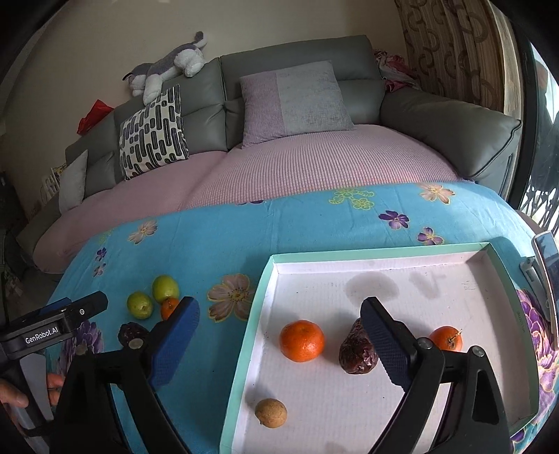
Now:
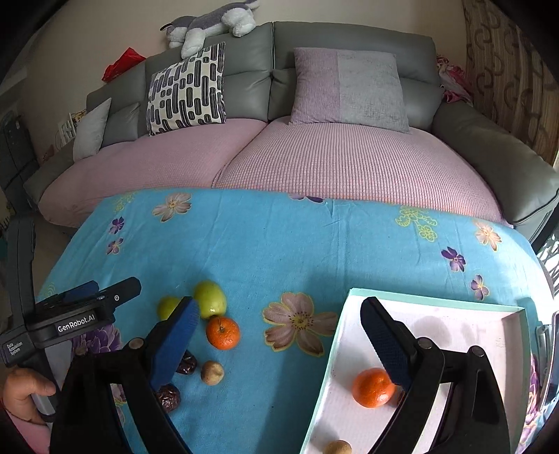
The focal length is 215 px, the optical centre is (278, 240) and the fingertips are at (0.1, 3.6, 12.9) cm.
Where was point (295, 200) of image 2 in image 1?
[239, 205]
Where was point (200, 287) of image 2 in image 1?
[156, 280]
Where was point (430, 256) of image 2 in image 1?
[365, 222]
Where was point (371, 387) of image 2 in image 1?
[292, 337]
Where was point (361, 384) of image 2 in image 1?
[283, 337]
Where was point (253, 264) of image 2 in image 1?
[201, 259]
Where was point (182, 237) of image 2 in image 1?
[149, 252]
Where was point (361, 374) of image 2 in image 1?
[283, 329]
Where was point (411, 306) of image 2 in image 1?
[340, 264]
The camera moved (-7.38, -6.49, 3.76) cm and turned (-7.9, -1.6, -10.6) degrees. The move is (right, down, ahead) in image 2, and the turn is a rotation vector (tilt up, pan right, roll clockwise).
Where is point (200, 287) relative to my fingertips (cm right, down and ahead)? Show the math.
Same point in image 1: (156, 280)
Lens distortion: noticeable, but triangulation still works here
Without the rotation = (156, 280) rotated by (7.9, 1.6, 10.6) degrees = (162, 228)
Parallax in y = 228 - 287 = -59 px
Pixels from centre = 228 - 240 = -12 px
Depth = (focal length * move down - pixels from centre * move ahead) / parallax = (215 * (-6.49) - (-12) * 3.76) / (-59) = (-1395.35 - (-45.12)) / (-59) = -1350.23 / (-59) = 22.9 cm
Right of the camera ≈ -8.9 cm
Down from the camera ≈ 5.4 cm
From the fingertips = (right, down, depth) - fingertips = (-8.9, 5.4, 22.9) - (0.1, 3.6, 12.9) = (-9.0, 1.8, 10.0) cm
Would closing now pinch that exact spot? no
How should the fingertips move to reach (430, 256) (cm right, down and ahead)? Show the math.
Same point in image 1: (365, 222)
Lens distortion: too large to triangulate
Estimated depth ≈ 24.7 cm
Right of the camera ≈ 21.5 cm
Down from the camera ≈ 2.3 cm
From the fingertips = (right, down, depth) - fingertips = (21.5, 2.3, 24.7) - (0.1, 3.6, 12.9) = (21.4, -1.3, 11.8) cm
Would closing now pinch that exact spot? no
